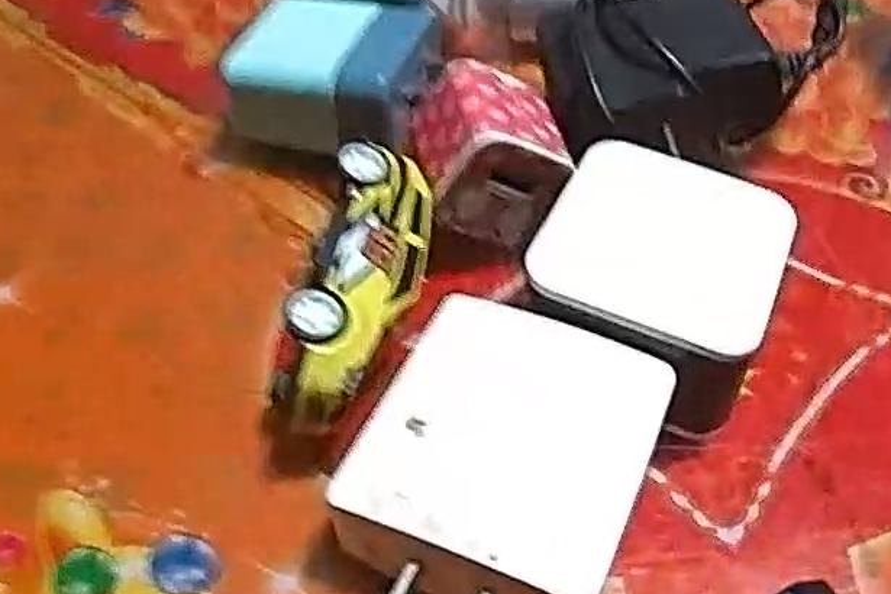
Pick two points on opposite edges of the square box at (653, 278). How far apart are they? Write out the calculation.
Physical size ≈ 4.6 cm
Opposite edges: (540, 227), (766, 329)
Size in the image = sqrt((766 - 540)^2 + (329 - 227)^2) = 248 px
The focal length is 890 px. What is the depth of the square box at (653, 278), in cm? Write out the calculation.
Distance = focal length * physical size / size in the image = 890 * 4.6 / 248 = 16.5 cm
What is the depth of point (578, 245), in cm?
16.4
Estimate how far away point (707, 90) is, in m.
0.194
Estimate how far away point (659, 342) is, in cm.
15.3
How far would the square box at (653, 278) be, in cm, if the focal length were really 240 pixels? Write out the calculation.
Distance = focal length * physical size / size in the image = 240 * 4.6 / 248 = 4.5 cm
